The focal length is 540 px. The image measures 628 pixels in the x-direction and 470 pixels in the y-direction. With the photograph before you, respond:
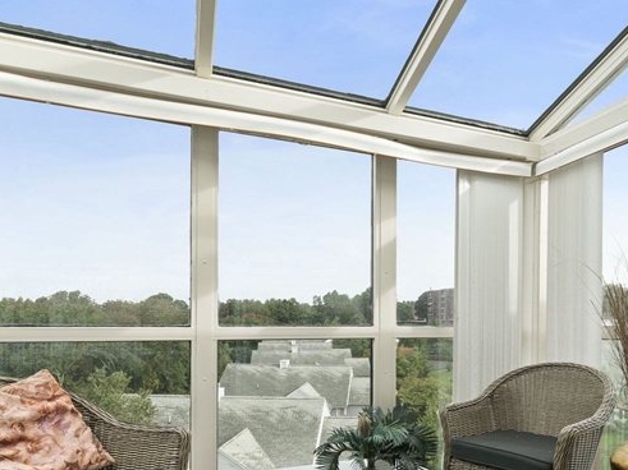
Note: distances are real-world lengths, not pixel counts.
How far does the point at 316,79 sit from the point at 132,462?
2.11 metres

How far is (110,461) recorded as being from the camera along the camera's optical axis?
2.18m

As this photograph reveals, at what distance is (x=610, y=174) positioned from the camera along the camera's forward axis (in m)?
2.99

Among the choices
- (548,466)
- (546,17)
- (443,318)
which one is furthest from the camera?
(443,318)

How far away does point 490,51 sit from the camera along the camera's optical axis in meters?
2.88

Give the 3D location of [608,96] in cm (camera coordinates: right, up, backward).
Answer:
(163, 75, -296)

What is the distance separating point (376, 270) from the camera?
317 cm

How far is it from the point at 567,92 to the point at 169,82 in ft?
7.12

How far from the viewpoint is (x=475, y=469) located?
247 centimetres

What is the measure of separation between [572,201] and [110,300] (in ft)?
8.71

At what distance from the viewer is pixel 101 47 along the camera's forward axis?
2826 millimetres

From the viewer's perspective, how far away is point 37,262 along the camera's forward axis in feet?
8.88

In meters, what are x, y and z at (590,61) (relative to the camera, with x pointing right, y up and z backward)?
(1.49, 0.90, -2.90)

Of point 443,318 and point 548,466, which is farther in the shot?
point 443,318

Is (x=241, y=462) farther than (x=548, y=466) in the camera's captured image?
Yes

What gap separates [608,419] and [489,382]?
0.95 meters

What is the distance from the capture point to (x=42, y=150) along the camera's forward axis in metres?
2.79

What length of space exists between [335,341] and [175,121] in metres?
1.41

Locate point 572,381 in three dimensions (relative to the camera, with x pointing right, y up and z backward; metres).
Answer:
(1.39, -0.78, -2.66)

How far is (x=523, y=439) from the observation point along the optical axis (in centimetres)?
251

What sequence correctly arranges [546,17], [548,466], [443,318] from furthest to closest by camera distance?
[443,318] → [546,17] → [548,466]

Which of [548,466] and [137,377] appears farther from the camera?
[137,377]

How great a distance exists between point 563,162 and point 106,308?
8.70ft
